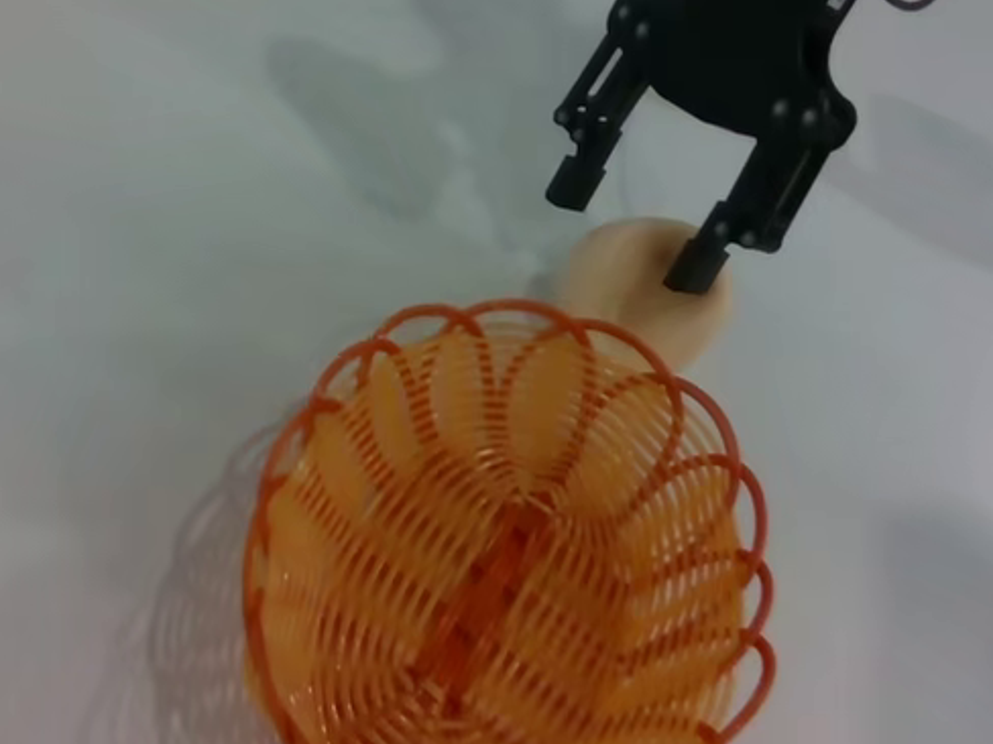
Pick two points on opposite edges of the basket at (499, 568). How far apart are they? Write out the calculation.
Physical size ≈ 13.8 cm
Edge pixels: (247, 555), (762, 555)
Size in the image = 762 - 247 = 515 px
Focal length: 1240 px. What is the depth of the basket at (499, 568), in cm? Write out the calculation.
Depth = focal length · physical size / size in the image = 1240 · 13.8 / 515 = 33.2 cm
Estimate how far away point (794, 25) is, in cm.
36.4
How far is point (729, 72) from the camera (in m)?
0.379
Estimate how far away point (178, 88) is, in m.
0.476
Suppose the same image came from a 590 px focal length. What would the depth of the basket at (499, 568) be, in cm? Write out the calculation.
Depth = focal length · physical size / size in the image = 590 · 13.8 / 515 = 15.8 cm
